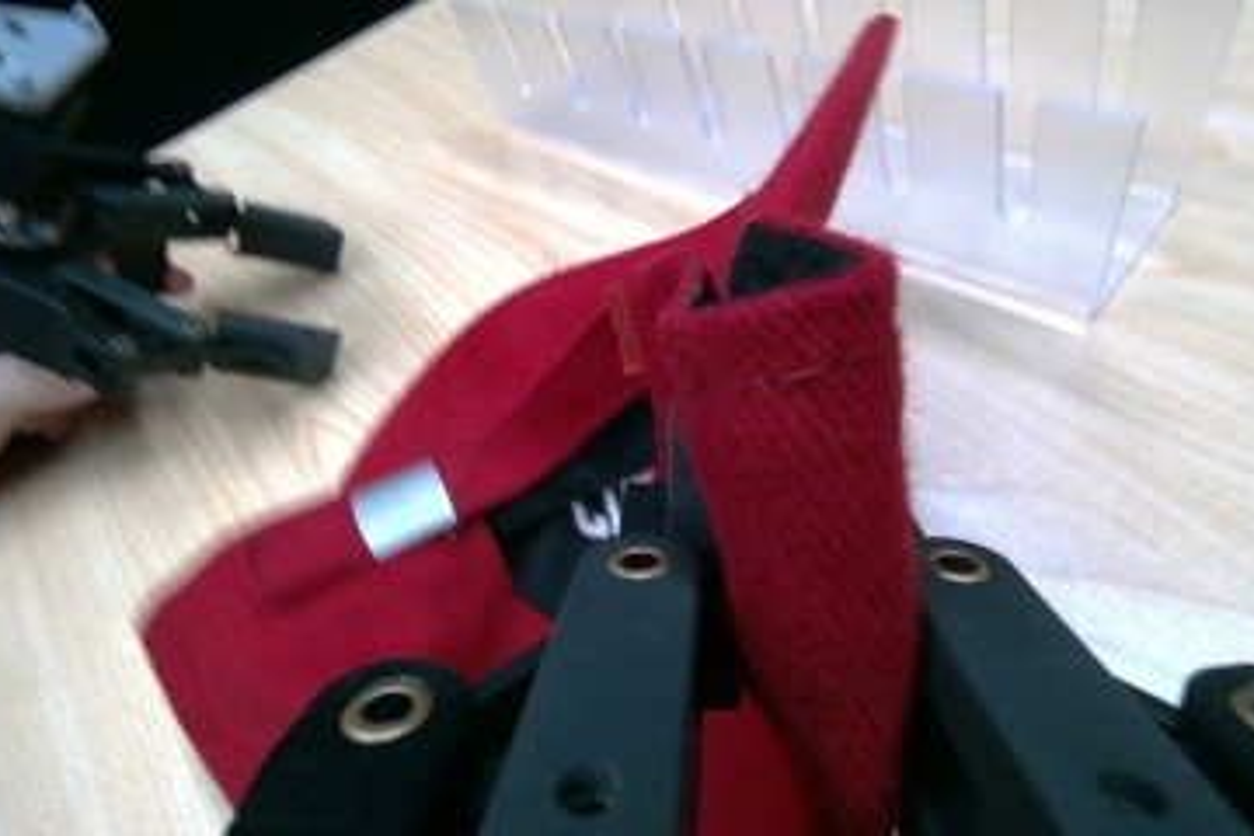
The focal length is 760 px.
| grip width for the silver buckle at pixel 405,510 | 2.7 cm |
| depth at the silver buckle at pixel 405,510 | 22.4 cm |
